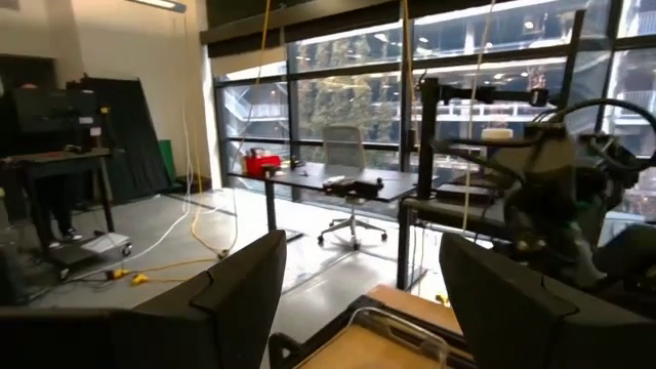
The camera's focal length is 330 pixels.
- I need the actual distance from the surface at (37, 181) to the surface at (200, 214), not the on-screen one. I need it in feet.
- 5.3 ft
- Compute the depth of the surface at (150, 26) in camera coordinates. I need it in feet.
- 15.0 ft
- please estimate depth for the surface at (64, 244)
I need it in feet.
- 9.5 ft
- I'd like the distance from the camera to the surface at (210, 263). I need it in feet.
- 9.2 ft
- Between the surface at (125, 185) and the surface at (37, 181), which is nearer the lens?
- the surface at (37, 181)
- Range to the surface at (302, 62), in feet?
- 13.6 ft
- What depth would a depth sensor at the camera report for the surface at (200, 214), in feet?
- 13.2 ft
